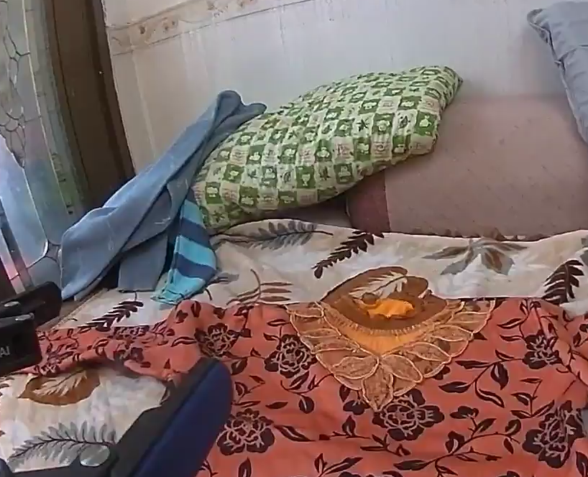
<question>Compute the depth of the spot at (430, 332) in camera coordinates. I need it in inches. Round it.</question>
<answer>21 inches</answer>
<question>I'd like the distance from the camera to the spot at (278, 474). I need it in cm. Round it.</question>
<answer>39 centimeters</answer>
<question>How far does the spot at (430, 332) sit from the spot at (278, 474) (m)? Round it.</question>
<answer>0.26 meters</answer>
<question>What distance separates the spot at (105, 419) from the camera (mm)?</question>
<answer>507 millimeters</answer>
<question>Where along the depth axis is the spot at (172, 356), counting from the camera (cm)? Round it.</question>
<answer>57 centimeters</answer>
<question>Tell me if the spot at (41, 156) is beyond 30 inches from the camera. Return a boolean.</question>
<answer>True</answer>
